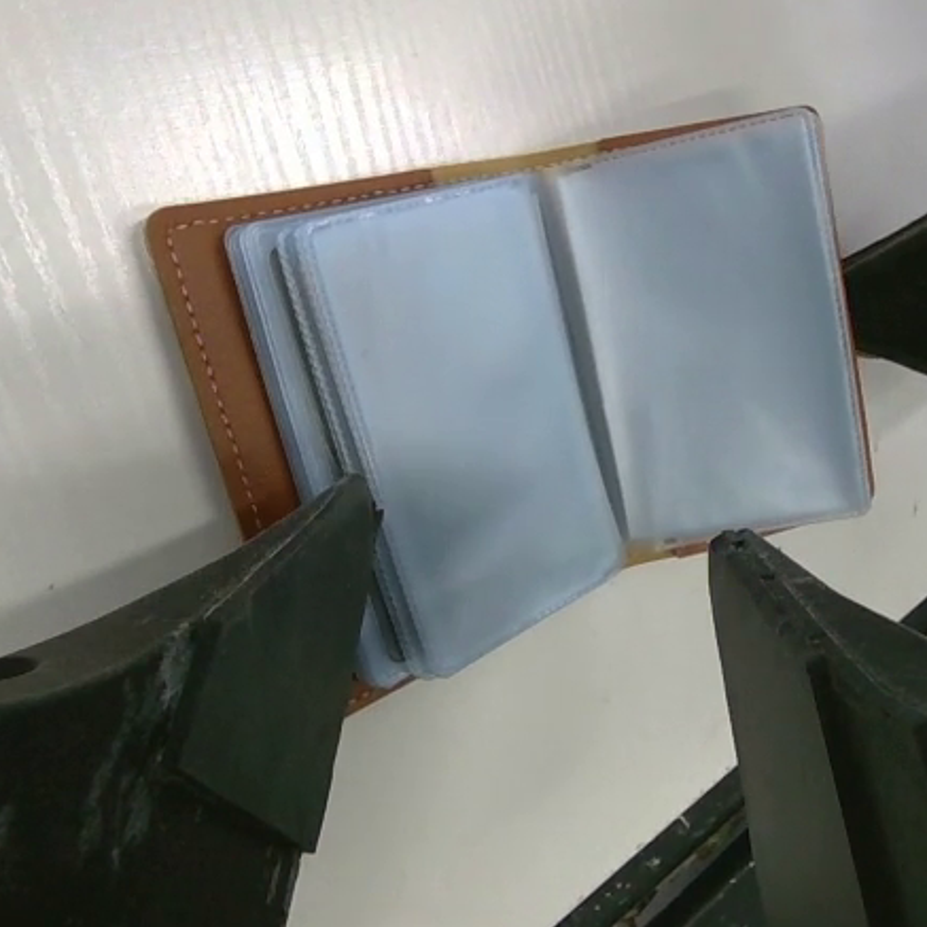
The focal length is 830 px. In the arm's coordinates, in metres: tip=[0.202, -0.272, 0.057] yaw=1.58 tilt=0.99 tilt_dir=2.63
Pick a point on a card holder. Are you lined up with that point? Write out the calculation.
Card holder: pixel (529, 393)
Spot straight below the gripper: (463, 529)
Gap right in the image ≈ 0.016 m
Gap up in the image ≈ 0.028 m
Image right, in the arm's axes = (cos(yaw), sin(yaw)) = (cos(1.58), sin(1.58)) = (-0.009, 1.000)
Image up, in the arm's axes = (-sin(yaw), cos(yaw)) = (-1.000, -0.009)
Move = gap right · image right + gap up · image up = 0.016 · (-0.009, 1.000) + 0.028 · (-1.000, -0.009) = (-0.028, 0.016) m
Target = tip + move = (0.202, -0.272) + (-0.028, 0.016) = (0.174, -0.256) m
Distance to move = √((-0.028)² + 0.016²) = 0.032 m
Lined up (within 0.02 m)? 0.032 ≥ 0.02, so no
